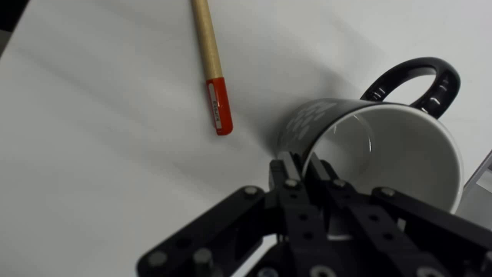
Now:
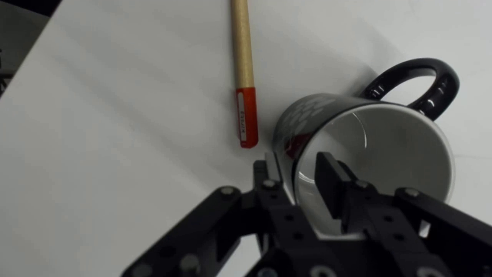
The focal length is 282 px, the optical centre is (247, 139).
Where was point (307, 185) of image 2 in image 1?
hidden
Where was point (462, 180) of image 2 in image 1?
hidden
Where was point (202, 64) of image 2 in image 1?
[171, 61]
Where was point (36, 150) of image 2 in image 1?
[16, 162]
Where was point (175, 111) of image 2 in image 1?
[151, 108]
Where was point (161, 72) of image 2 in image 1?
[132, 73]
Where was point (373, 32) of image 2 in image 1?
[325, 16]
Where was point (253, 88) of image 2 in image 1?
[222, 78]
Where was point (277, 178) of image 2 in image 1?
on the gripper
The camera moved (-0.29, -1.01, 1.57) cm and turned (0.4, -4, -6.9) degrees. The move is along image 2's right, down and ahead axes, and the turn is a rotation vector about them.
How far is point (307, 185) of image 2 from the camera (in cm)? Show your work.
Match in image 1: hidden, so can't triangulate
Depth ≈ 24.0 cm
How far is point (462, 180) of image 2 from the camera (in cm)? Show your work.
Match in image 1: hidden, so can't triangulate
Depth ≈ 24.6 cm
